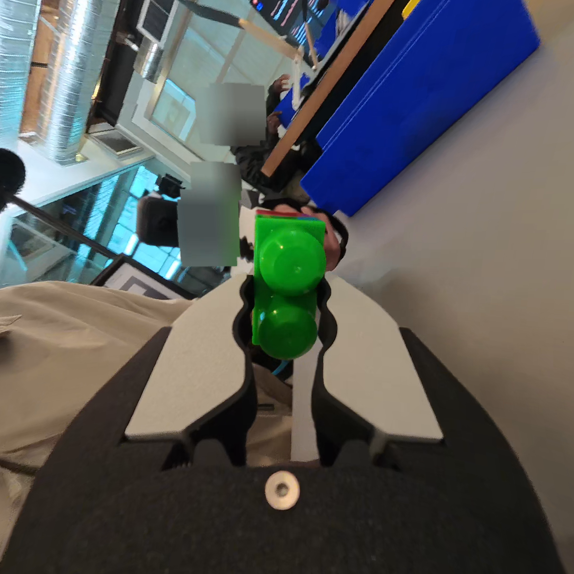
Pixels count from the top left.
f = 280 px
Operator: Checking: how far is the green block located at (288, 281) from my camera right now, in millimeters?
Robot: 111 mm
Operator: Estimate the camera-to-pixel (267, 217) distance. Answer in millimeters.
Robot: 127 mm
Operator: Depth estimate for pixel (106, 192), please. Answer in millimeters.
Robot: 4295 mm
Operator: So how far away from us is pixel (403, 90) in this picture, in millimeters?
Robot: 332 mm
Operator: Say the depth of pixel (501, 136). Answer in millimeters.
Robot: 264 mm
